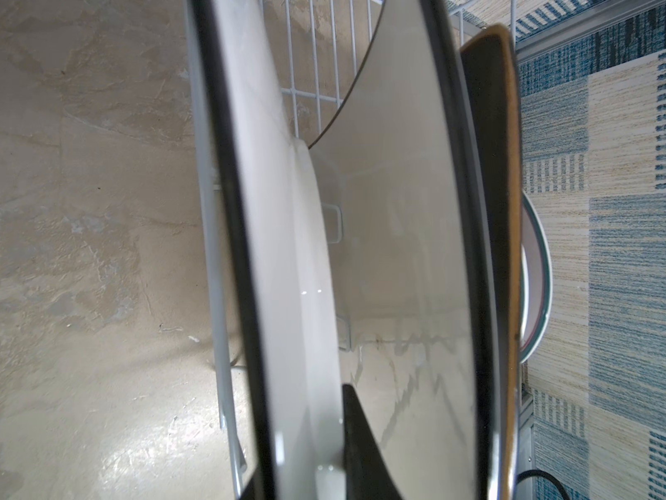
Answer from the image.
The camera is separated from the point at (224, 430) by 0.254 m.
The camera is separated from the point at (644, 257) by 0.514 m.
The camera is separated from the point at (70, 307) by 0.184 m.
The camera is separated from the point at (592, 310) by 0.583 m.
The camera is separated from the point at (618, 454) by 0.592 m.
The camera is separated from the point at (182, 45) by 0.215 m.
